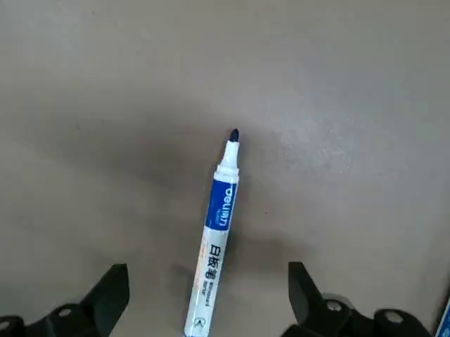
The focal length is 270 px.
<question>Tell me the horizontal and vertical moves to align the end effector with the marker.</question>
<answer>0.2 cm right, then 1.6 cm up</answer>
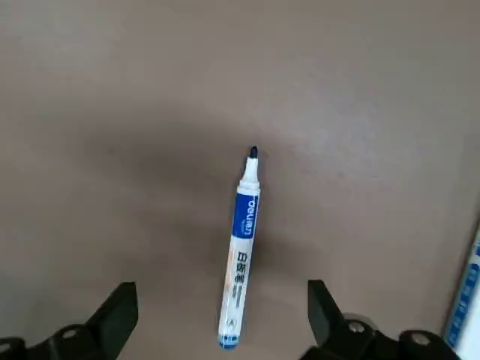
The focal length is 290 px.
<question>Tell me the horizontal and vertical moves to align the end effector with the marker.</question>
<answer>0.8 cm right, then 0.4 cm up</answer>
